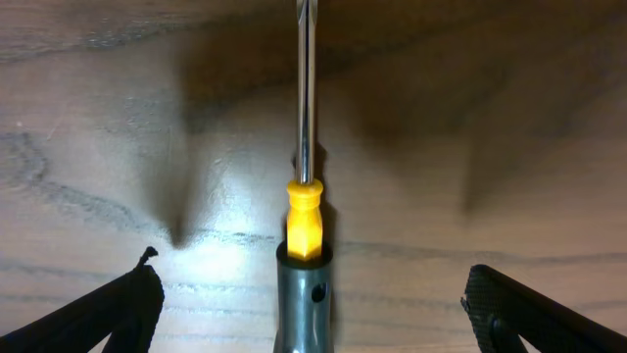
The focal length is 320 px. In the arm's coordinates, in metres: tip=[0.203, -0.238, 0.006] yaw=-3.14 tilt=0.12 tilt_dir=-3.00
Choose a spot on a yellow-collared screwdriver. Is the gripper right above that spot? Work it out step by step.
Yellow-collared screwdriver: pixel (305, 212)
Where the gripper would land: (309, 287)
Error right in the picture: about -0.001 m
Error up in the picture: about 0.023 m
Picture right, in the arm's axes = (cos(yaw), sin(yaw)) = (cos(-3.14), sin(-3.14)) = (-1.000, -0.002)
Picture up, in the arm's axes = (-sin(yaw), cos(yaw)) = (0.002, -1.000)
Move = error right * picture right + error up * picture up = -0.001 * (-1.000, -0.002) + 0.023 * (0.002, -1.000) = (0.001, -0.023) m
Goal = tip + move = (0.203, -0.238) + (0.001, -0.023) = (0.204, -0.261) m
Length of the move = sqrt(0.001^2 + (-0.023)^2) = 0.023 m
Lined up (within 0.02 m)? 0.023 >= 0.02, so no
